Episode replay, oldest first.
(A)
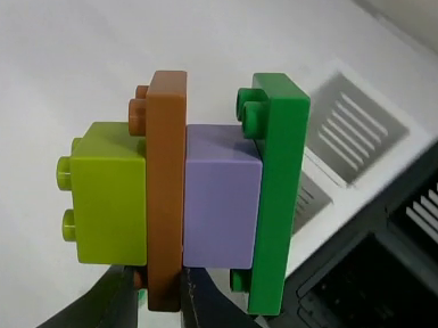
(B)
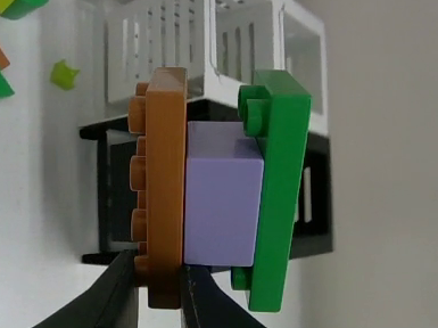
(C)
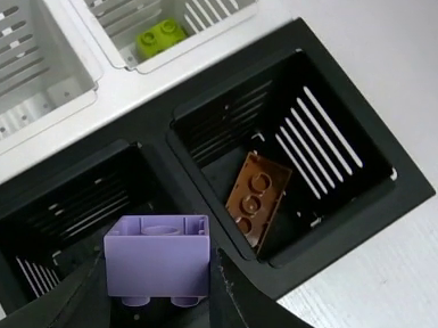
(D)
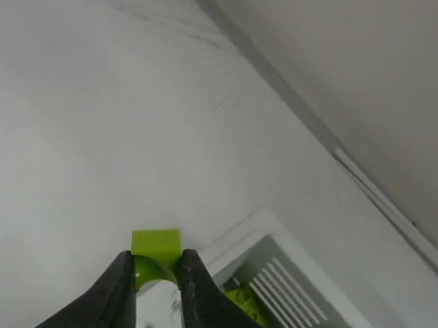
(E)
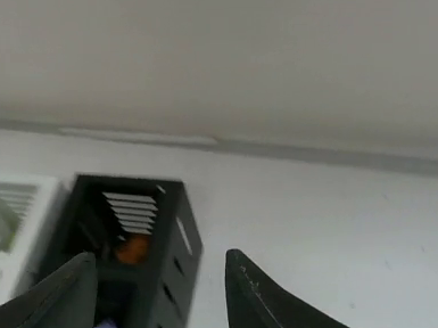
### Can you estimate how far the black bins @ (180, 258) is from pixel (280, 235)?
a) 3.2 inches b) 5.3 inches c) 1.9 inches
b

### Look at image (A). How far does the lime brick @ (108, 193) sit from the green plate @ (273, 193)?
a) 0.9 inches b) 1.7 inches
b

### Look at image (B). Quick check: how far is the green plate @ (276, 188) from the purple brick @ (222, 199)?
0.6 inches

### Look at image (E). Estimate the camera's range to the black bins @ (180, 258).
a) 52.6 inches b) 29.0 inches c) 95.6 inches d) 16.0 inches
d

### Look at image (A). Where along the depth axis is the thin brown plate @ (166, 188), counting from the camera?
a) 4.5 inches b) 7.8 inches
a

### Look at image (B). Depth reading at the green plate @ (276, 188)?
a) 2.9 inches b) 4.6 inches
b

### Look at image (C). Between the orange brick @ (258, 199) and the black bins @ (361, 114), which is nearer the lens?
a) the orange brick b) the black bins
b

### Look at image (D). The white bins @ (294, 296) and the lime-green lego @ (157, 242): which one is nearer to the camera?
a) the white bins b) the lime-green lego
b

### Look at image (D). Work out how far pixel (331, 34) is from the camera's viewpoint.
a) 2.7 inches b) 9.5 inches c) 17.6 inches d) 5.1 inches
c

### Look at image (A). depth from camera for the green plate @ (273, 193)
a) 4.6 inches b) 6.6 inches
a

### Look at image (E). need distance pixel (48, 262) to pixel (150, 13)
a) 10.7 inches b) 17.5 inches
a

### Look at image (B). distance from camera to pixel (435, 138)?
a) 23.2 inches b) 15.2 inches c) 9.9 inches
a

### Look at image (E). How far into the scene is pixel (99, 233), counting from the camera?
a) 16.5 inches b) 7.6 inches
a

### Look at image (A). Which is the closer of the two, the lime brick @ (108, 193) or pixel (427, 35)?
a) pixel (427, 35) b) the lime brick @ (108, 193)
b

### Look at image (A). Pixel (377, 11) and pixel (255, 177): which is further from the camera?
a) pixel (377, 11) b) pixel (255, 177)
a

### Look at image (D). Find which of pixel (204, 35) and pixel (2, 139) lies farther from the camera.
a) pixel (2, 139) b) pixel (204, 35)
b

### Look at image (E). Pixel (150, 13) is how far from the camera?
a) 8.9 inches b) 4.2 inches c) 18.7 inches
c

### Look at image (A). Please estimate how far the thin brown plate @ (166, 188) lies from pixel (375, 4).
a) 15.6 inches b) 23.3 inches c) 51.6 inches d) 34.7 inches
b

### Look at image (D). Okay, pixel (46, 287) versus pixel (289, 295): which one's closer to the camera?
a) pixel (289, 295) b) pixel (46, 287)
a

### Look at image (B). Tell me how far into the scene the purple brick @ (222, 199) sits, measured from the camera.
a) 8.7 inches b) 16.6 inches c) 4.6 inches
c

